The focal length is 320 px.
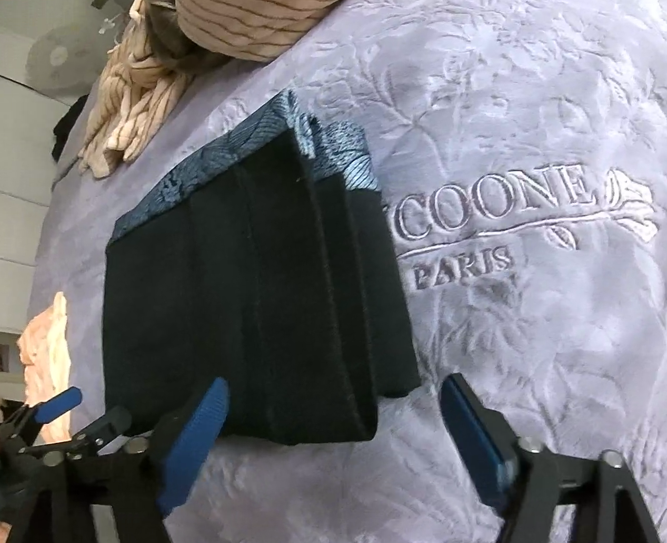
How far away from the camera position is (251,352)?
154 mm

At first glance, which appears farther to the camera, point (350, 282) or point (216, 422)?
point (350, 282)

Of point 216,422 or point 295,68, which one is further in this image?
point 295,68

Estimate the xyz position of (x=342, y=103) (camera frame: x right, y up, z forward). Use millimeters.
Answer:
(7, 119, 206)

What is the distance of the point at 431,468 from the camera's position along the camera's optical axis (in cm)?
12.8

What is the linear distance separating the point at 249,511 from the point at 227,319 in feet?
0.463

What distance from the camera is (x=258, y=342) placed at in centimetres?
15.3

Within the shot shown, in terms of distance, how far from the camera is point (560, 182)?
0.452 feet

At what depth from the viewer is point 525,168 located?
149 mm

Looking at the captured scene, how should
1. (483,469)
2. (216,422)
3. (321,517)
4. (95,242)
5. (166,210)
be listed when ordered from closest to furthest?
1. (483,469)
2. (216,422)
3. (321,517)
4. (166,210)
5. (95,242)

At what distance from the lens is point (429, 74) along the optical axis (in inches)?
7.03

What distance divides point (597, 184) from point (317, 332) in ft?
0.555

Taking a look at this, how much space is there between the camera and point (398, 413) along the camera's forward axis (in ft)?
0.483

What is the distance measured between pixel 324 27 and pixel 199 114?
177 millimetres

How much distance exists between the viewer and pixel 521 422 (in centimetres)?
11.9

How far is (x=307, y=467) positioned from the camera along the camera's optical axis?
0.159 metres

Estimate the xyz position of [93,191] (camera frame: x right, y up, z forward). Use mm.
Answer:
(-468, 167, 493)

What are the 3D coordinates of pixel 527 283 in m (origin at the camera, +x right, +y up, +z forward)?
(0.095, -0.004, 0.138)

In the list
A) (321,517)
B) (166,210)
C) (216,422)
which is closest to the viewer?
(216,422)

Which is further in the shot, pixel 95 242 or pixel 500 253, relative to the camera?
pixel 95 242

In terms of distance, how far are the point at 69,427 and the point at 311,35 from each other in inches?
26.92

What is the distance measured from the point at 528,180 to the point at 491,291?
66mm

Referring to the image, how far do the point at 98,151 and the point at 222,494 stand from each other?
0.724 meters
